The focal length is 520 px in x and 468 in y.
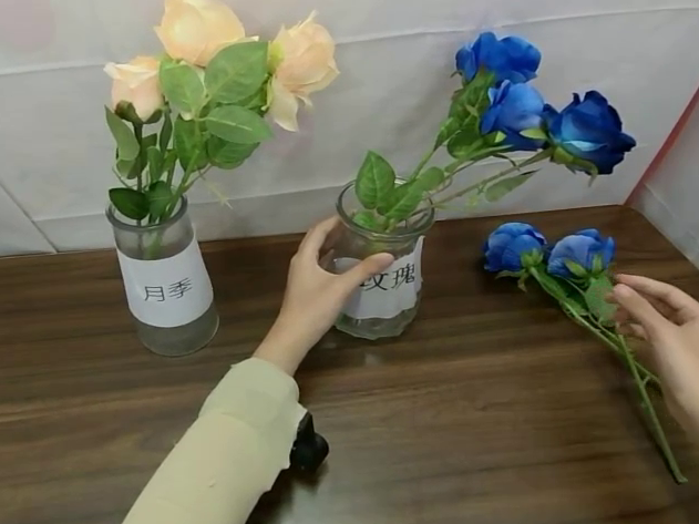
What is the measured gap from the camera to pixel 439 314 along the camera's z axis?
622mm

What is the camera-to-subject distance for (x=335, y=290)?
1.560 feet

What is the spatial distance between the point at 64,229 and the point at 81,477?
1.022 ft

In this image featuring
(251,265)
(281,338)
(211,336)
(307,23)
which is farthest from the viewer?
(251,265)

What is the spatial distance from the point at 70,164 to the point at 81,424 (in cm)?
29.2

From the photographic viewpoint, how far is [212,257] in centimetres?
65.4

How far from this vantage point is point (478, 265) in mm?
676

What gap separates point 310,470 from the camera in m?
0.456

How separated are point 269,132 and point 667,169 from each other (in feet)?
1.956

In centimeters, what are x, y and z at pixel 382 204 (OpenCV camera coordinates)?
(3.1, -6.0, 48.9)

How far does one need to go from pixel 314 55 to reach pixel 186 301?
275mm

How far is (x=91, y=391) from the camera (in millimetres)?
514

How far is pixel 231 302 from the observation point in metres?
0.613

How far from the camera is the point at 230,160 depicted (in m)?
0.433

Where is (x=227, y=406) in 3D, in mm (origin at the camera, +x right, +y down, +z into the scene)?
(-88, 114, 384)

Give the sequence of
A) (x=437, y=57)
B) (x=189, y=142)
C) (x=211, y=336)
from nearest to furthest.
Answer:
(x=189, y=142)
(x=437, y=57)
(x=211, y=336)

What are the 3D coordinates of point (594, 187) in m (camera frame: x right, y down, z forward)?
(0.333, -0.114, 0.738)

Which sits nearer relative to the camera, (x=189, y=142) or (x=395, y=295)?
(x=189, y=142)

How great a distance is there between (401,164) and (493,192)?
19.5 centimetres

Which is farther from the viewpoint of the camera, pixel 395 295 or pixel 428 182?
pixel 395 295

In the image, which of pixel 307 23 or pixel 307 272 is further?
pixel 307 272

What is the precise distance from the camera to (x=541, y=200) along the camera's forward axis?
2.439 feet

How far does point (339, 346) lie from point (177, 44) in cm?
37.3
